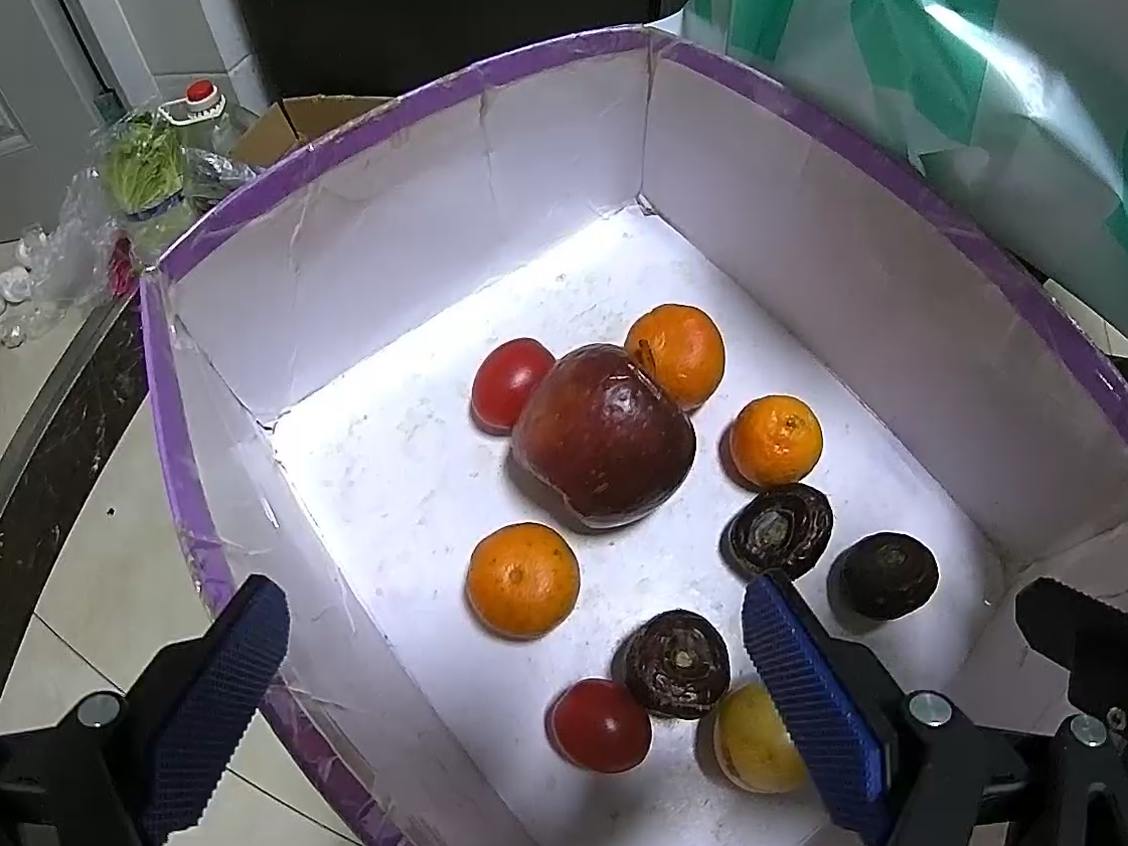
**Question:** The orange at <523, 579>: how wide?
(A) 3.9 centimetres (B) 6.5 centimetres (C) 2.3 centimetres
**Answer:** A

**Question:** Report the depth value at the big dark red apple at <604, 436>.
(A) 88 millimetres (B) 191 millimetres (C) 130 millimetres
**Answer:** B

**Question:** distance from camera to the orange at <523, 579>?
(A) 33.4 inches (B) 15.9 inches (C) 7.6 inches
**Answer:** C

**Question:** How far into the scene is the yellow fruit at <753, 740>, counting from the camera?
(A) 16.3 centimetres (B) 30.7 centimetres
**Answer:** A

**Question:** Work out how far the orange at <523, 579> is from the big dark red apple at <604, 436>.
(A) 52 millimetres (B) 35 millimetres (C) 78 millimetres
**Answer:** A

